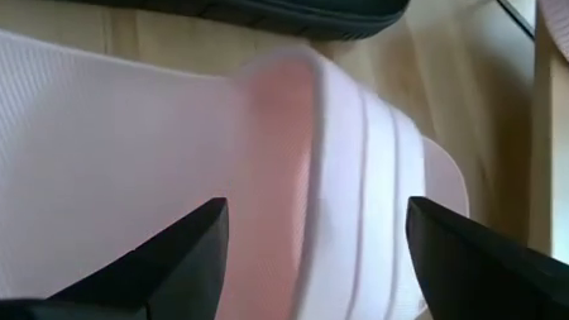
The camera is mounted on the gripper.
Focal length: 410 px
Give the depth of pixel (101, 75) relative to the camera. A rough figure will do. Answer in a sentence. The z-distance from the camera to pixel (101, 75) is 151 mm.
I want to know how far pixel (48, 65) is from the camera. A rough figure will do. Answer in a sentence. The camera sees pixel (48, 65) at a depth of 142 mm.
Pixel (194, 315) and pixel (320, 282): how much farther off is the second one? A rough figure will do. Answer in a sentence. Taking pixel (194, 315) as the reference, pixel (320, 282) is farther away by 47 mm.
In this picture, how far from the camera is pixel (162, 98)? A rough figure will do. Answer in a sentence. From the look of it, pixel (162, 98) is 162 mm from the camera.
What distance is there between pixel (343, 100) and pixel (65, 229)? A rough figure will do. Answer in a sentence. Pixel (65, 229) lies at a distance from pixel (343, 100) of about 102 mm.
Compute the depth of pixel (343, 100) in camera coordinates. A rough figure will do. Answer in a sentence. The depth at pixel (343, 100) is 135 mm.
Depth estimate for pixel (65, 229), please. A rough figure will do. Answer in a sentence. The camera sees pixel (65, 229) at a depth of 136 mm.
